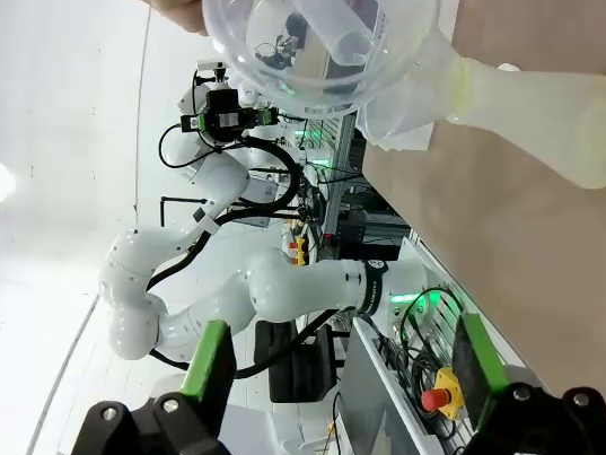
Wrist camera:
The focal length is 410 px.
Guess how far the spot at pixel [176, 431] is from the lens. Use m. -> About 0.09 m.
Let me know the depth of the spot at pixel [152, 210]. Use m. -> About 4.40 m.
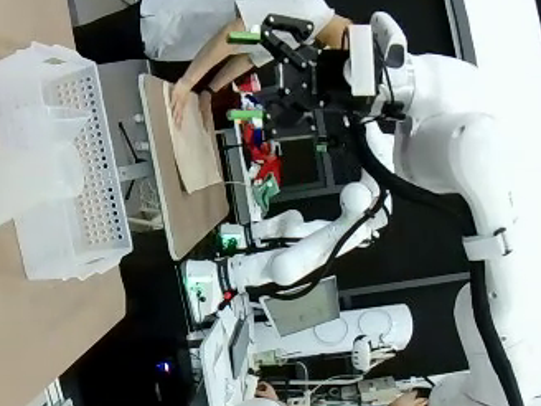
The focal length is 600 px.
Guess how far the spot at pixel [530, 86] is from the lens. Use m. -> About 4.43 m.
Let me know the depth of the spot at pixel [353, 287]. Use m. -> About 4.69 m.
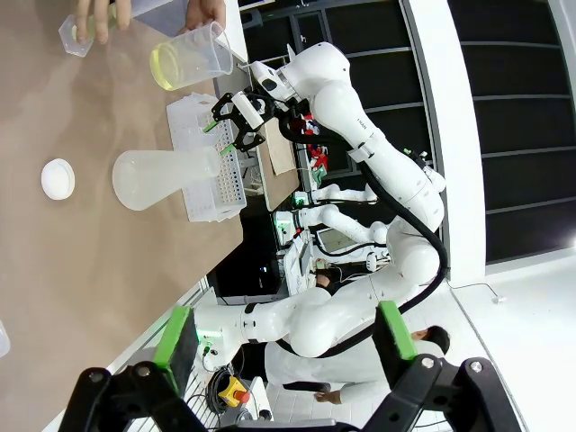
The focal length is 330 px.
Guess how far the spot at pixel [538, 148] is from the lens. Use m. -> About 3.89 m.
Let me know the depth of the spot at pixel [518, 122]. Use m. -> About 3.86 m.
